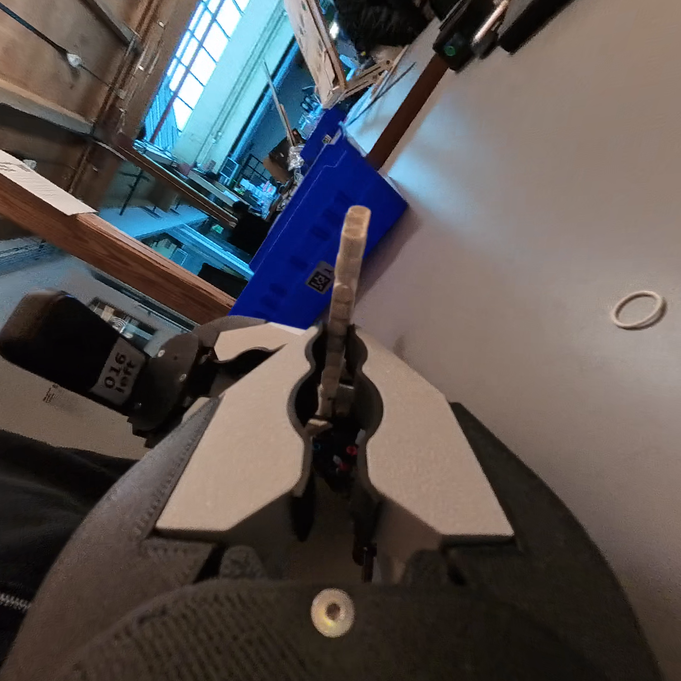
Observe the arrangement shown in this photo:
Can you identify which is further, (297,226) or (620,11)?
(297,226)

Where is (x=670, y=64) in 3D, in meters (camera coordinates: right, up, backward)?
(0.174, 0.144, -0.203)

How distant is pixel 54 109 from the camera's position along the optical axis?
4.04 meters

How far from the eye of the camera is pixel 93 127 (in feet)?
16.04

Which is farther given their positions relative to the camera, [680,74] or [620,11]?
[620,11]

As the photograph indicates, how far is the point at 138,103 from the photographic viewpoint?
509.7cm

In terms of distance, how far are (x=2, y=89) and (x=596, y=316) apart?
491.8 cm

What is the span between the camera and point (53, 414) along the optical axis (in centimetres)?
329.0

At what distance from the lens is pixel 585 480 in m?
0.13

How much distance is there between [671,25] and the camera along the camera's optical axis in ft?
0.72

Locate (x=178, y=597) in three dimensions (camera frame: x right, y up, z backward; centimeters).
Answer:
(-2.3, -3.6, -4.9)

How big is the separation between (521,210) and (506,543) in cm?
23.7

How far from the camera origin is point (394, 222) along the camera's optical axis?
0.45 meters

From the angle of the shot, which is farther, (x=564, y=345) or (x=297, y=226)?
(x=297, y=226)

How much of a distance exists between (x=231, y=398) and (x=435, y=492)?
5.4cm

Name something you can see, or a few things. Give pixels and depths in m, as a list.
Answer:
- thin pale strip [346,284]: 0.123 m

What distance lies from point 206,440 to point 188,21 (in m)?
6.71

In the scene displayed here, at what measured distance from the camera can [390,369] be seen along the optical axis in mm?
106
